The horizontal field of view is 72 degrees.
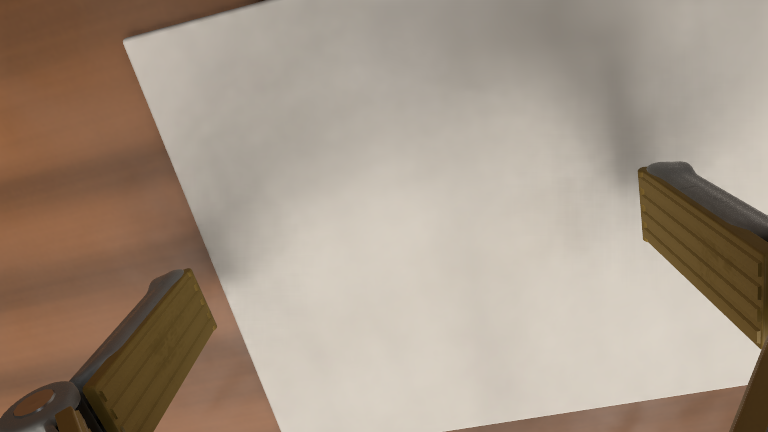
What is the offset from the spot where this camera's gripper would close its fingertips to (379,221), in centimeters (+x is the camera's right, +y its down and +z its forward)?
(-1.0, -1.0, 1.5)

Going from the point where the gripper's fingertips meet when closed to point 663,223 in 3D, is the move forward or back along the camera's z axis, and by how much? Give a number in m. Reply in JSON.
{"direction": "back", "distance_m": 0.024}

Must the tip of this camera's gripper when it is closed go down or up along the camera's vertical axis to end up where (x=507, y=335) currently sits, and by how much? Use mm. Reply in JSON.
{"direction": "down", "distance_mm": 34}

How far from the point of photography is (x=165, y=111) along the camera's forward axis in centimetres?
17.5

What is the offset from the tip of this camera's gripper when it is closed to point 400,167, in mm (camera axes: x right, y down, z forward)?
(-3, -28, 7)

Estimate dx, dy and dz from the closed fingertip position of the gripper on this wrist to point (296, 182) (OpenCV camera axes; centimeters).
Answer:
(-3.9, -2.3, 1.1)

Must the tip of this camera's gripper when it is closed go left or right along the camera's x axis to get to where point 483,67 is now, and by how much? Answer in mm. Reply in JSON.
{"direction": "right", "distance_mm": 23}

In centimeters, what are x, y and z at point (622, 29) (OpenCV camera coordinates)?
(7.2, -5.7, 16.0)

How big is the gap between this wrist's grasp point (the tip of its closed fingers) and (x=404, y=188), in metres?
0.024

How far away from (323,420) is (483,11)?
171 millimetres

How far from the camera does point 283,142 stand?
17.7cm

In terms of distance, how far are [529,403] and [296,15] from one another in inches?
6.77

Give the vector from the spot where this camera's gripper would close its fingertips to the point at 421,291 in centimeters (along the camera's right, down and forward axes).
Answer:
(0.5, 1.7, 2.6)

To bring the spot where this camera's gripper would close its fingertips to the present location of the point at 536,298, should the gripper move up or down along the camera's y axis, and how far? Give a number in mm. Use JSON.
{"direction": "down", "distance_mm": 19}

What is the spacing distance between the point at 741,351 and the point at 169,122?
0.744ft

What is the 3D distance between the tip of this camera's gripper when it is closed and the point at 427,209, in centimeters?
2.0

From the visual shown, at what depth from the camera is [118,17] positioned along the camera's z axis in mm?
167

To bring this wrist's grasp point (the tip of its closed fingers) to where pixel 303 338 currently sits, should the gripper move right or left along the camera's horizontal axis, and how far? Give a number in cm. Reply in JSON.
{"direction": "left", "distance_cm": 4.0}

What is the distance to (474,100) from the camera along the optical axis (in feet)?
0.556

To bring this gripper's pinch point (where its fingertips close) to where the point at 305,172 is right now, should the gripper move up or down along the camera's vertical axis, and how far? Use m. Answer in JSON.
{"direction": "up", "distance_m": 0.027}
